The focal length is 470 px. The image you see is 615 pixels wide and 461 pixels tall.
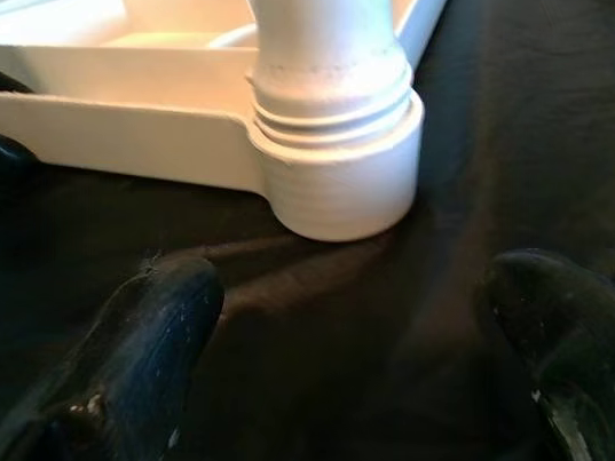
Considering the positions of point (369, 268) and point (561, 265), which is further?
point (369, 268)

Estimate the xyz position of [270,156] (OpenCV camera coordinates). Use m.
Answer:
(-0.011, -0.022, 0.135)

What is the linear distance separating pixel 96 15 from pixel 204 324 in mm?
320

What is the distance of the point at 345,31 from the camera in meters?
0.11

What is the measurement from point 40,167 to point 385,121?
0.577 feet

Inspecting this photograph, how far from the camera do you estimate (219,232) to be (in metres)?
0.17

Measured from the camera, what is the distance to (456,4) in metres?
0.29

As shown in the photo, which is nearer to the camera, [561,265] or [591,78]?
[561,265]

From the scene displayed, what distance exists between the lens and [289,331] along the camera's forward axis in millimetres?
126

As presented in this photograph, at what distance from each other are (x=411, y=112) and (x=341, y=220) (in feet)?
0.12

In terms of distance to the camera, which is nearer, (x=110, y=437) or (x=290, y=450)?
(x=110, y=437)

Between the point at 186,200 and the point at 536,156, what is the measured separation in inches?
5.18

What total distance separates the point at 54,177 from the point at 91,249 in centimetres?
6.4

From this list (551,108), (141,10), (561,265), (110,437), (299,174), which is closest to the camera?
(110,437)

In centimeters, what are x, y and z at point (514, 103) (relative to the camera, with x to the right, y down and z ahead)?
(8.7, -5.3, 18.9)

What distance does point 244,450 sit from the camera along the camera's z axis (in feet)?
0.34

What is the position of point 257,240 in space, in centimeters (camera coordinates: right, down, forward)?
(-1.7, 0.3, 15.8)

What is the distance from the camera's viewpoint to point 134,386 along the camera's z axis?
63 millimetres

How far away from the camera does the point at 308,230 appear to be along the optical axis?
15.0 cm

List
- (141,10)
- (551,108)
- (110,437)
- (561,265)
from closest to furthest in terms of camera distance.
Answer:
(110,437) → (561,265) → (551,108) → (141,10)

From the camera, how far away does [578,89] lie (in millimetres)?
190

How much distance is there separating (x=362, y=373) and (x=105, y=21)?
0.33 metres

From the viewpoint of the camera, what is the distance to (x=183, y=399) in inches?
3.17
